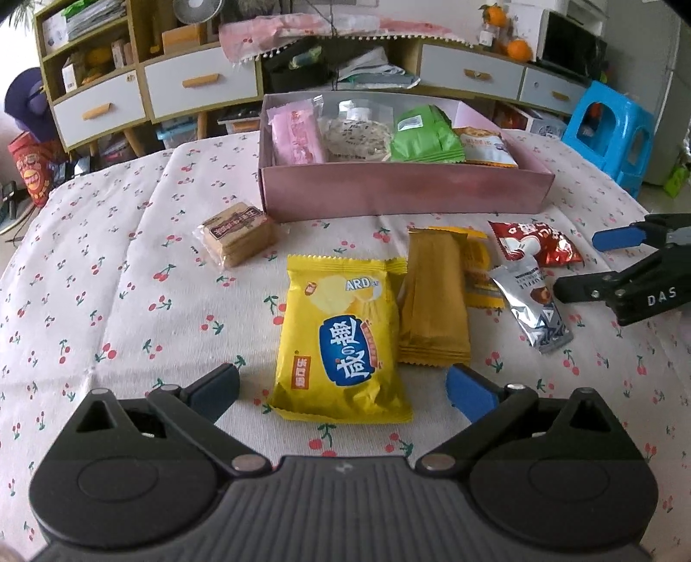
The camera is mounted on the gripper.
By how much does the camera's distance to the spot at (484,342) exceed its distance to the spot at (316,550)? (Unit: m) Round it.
0.13 m.

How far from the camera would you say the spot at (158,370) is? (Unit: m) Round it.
0.15 m.

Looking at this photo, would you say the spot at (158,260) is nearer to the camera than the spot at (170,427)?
No.

